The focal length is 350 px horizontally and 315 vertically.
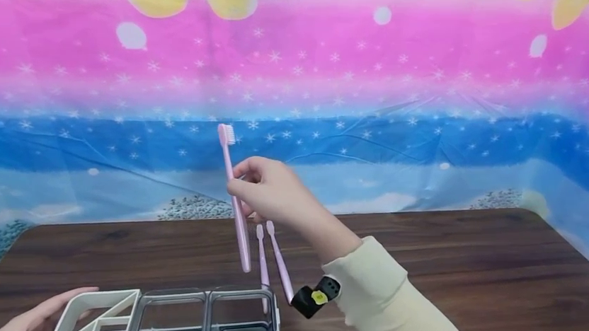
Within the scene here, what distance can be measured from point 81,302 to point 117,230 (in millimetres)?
259

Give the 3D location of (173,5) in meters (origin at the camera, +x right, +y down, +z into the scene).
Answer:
(-0.160, -0.235, 0.471)

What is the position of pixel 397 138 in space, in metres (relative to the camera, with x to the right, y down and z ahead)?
(0.189, -0.054, 0.654)

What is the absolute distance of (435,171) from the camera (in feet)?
2.259

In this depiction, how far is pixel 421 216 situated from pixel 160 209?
50.7 centimetres

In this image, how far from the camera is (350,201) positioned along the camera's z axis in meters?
0.717

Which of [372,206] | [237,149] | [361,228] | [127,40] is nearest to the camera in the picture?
[127,40]

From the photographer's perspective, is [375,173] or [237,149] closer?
[237,149]

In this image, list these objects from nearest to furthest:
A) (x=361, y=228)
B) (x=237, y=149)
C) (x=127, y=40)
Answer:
(x=127, y=40) → (x=237, y=149) → (x=361, y=228)

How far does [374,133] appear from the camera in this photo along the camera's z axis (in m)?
0.644

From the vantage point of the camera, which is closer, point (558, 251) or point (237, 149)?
point (237, 149)

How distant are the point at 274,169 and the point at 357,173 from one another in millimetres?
340

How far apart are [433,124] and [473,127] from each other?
72 mm

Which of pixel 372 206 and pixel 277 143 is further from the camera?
pixel 372 206

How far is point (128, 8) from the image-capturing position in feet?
1.522

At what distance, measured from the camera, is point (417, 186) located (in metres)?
0.703

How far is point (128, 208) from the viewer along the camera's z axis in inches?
24.97

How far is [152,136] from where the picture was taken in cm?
56.8

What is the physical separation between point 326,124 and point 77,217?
1.580 feet

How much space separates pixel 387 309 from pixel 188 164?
0.418 meters

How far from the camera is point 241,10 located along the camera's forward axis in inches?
19.36

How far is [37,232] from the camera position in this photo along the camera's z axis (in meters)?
0.615

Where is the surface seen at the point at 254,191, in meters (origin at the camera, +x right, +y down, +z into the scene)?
(-0.039, 0.029, 0.348)
